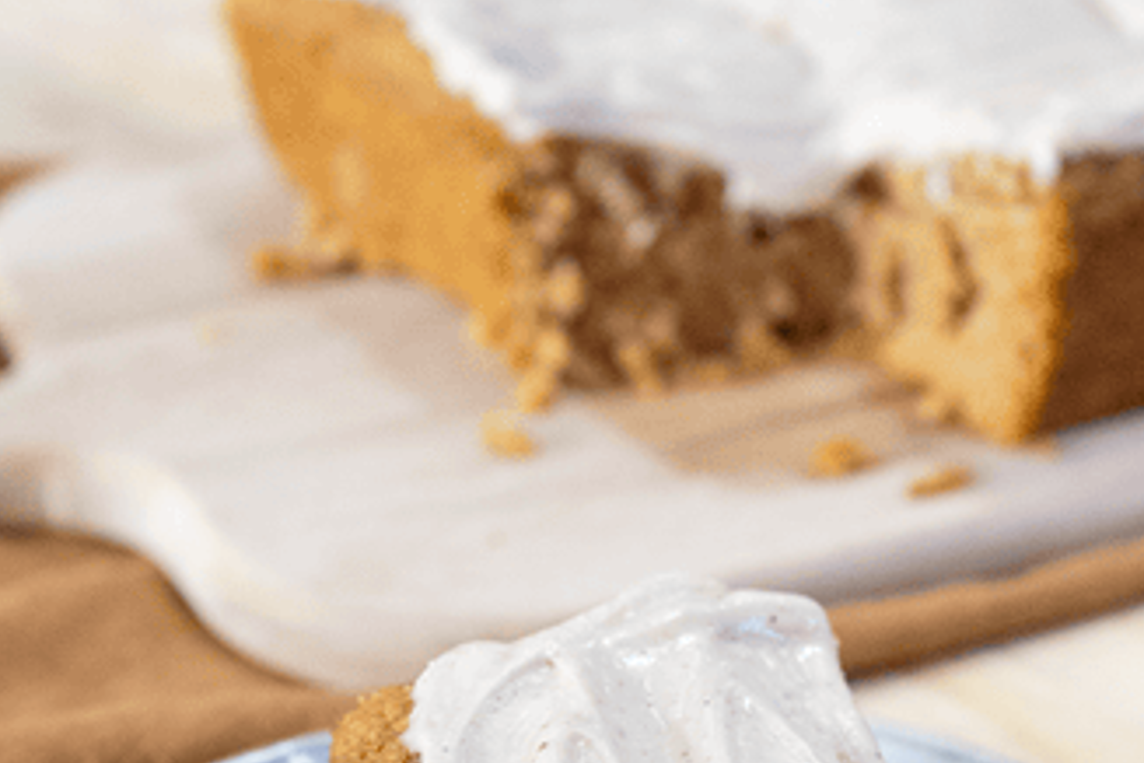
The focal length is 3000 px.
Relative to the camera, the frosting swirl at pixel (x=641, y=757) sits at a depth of 0.412 metres.
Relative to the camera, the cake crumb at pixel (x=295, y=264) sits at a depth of 0.722 metres.
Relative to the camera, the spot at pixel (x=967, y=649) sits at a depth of 0.574 metres.
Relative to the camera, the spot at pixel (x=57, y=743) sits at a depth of 0.516 metres.
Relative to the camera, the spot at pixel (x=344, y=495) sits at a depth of 0.607 metres.
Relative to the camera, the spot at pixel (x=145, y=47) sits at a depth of 0.984 metres.
